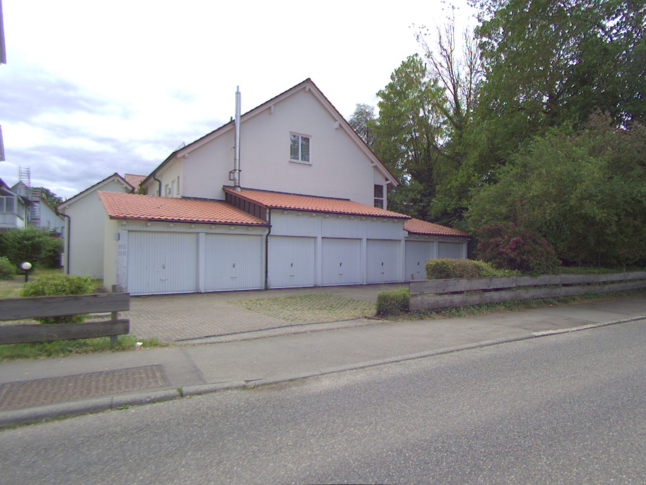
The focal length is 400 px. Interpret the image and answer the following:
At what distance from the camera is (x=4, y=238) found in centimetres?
2768

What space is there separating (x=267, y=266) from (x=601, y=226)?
39.8 feet

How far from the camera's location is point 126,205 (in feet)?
46.8

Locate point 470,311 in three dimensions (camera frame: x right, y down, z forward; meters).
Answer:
(3.49, 1.56, 9.14)

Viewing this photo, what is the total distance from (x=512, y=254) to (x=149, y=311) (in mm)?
9897

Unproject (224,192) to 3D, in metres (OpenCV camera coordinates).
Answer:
(-4.87, -2.36, 20.21)

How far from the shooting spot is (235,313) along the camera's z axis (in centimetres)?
957

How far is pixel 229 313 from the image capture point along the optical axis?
9.46 m

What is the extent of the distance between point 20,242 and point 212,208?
19.4 meters

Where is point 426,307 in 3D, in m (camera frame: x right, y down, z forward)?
(2.37, 1.43, 8.98)

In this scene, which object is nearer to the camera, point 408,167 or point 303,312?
point 303,312

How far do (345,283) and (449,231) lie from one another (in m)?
7.70

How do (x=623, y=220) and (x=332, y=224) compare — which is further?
(x=332, y=224)

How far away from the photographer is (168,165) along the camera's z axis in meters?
21.5

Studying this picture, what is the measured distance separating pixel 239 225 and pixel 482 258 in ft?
30.3

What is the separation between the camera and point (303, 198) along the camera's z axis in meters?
18.9

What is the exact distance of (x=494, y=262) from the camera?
38.4 feet

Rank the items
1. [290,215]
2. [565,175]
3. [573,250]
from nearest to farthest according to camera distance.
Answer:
[565,175]
[573,250]
[290,215]

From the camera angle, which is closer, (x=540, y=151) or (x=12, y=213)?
(x=540, y=151)

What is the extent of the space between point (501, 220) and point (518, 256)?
1192 millimetres

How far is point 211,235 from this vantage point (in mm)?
15266

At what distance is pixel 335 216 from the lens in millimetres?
17949

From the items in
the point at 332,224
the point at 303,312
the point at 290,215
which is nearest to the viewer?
the point at 303,312
